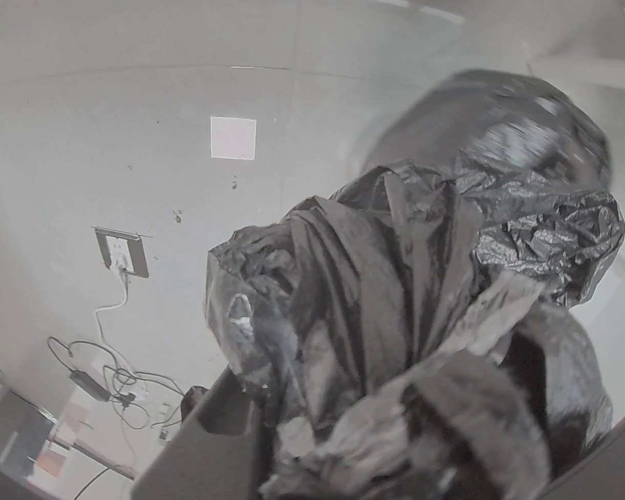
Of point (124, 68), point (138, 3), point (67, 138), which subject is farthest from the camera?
point (67, 138)

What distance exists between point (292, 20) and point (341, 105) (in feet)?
0.45

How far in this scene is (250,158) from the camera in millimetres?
378

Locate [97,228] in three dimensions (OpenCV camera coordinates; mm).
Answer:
(-448, -26, 445)

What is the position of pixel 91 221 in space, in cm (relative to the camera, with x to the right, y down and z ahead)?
(-45.6, -4.0, 43.5)

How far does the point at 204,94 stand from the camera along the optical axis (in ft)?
1.04

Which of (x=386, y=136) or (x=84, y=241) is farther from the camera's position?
(x=84, y=241)

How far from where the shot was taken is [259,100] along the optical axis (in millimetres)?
328

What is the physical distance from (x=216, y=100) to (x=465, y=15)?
0.39m

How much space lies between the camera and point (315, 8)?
0.26 m

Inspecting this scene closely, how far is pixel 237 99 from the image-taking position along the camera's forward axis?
0.33m

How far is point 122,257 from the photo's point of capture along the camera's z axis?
48.8 centimetres

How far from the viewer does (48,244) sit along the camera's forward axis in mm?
471

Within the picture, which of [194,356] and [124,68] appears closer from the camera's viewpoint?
[124,68]

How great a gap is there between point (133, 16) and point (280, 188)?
359 millimetres

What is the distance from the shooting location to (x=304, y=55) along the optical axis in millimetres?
295

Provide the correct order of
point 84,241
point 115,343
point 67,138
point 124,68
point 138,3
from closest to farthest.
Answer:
point 138,3, point 124,68, point 67,138, point 84,241, point 115,343

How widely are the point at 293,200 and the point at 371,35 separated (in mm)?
277

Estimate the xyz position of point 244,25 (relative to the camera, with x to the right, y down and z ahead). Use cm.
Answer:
(-8.5, -29.6, 26.3)

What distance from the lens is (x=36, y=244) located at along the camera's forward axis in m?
0.47

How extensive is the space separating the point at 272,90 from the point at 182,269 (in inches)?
15.31

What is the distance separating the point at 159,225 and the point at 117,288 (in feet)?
0.84

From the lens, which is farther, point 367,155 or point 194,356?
point 194,356
